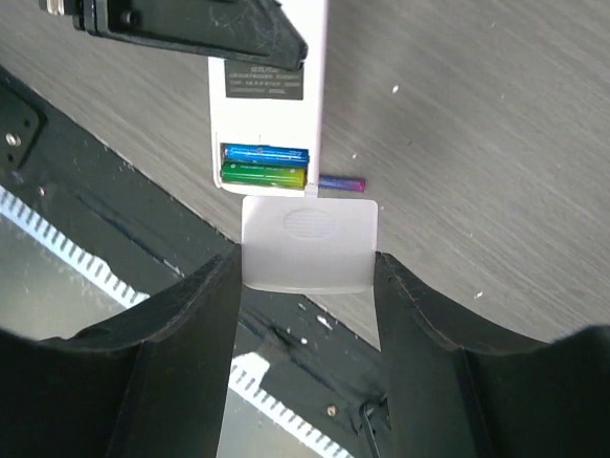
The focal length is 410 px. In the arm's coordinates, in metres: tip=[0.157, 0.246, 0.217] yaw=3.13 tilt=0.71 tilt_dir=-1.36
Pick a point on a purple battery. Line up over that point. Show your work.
Purple battery: at (352, 184)
Where the gripper would land: (307, 255)
Gap right in the picture ≈ -0.004 m
Gap up in the picture ≈ 0.002 m
Picture right, in the arm's axes = (cos(yaw), sin(yaw)) = (cos(3.13), sin(3.13)) = (-1.000, 0.012)
Picture up, in the arm's axes = (-sin(yaw), cos(yaw)) = (-0.012, -1.000)
Move = gap right × picture right + gap up × picture up = -0.004 × (-1.000, 0.012) + 0.002 × (-0.012, -1.000) = (0.004, -0.002) m
Target = tip + move = (0.157, 0.246) + (0.004, -0.002) = (0.161, 0.244) m
Distance to move = √(0.004² + (-0.002)²) = 0.004 m
Lined up to begin with (within 0.02 m)? 0.004 < 0.02, so yes
